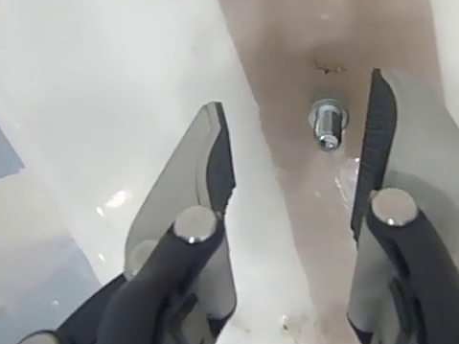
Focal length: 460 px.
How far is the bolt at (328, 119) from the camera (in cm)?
15.0
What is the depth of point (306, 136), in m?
0.15
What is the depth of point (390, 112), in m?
0.11
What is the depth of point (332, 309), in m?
0.19
